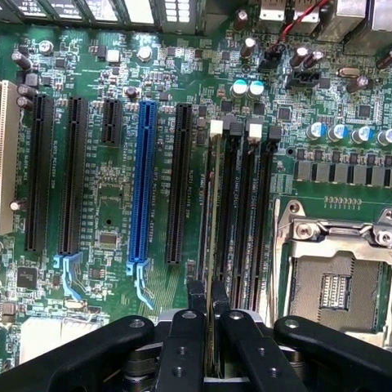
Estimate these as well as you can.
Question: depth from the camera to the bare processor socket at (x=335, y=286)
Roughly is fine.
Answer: I'd estimate 188 millimeters.

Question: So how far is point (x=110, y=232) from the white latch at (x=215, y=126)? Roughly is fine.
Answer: That's roughly 86 millimeters.

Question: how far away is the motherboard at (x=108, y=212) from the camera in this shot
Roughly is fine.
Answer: The camera is 186 millimeters from the motherboard at (x=108, y=212).

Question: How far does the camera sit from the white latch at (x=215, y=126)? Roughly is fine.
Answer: Looks like 166 millimeters.

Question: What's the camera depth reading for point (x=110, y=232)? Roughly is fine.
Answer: The depth is 186 millimeters.

